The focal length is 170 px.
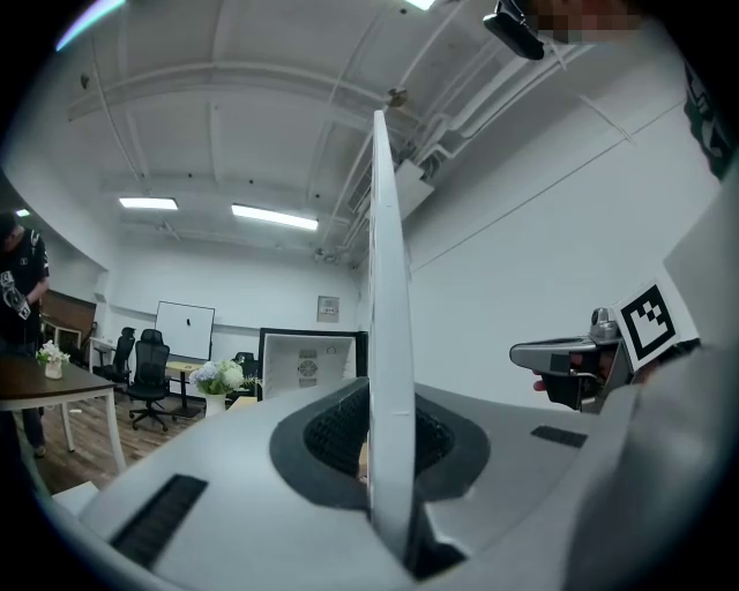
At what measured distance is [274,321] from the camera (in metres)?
2.952

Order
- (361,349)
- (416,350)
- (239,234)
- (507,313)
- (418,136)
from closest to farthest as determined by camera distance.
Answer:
(361,349), (507,313), (418,136), (416,350), (239,234)

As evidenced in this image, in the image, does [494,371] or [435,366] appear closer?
[494,371]

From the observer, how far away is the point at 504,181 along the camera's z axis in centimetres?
132.0

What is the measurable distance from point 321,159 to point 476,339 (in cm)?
282.9

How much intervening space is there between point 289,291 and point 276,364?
2.766 metres

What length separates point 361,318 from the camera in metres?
3.616

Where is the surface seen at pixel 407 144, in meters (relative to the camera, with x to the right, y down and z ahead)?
(0.398, -1.680, 1.579)

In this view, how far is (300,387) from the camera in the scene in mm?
783

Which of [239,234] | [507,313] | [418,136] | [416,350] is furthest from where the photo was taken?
[239,234]

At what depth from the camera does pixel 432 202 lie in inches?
87.44

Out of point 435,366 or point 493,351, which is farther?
point 435,366

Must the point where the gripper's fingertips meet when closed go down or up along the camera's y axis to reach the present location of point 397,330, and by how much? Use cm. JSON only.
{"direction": "up", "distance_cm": 3.7}

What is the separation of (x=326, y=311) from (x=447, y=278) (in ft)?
8.066

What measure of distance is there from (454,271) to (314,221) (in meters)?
1.921

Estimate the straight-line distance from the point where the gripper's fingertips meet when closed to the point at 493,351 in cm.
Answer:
168.8

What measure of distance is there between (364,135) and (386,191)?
8.029 feet

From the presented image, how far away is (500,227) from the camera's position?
138.1 cm

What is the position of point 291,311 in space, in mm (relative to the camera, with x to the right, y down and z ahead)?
(-1529, 315, 3162)

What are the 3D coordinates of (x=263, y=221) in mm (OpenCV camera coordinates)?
(-1922, -1319, 2699)

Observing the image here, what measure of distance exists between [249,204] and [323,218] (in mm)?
1235

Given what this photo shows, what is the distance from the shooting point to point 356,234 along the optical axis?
3.088 meters

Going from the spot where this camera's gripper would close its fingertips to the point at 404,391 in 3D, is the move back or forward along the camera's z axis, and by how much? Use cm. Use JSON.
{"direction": "back", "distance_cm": 4.2}

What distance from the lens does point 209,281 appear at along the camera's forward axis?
2540 mm

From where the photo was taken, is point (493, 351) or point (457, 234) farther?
point (457, 234)

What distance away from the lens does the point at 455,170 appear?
186.8cm

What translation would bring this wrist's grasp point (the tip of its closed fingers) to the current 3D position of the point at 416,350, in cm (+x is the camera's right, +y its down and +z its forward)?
(56.8, 66.4, 203.9)
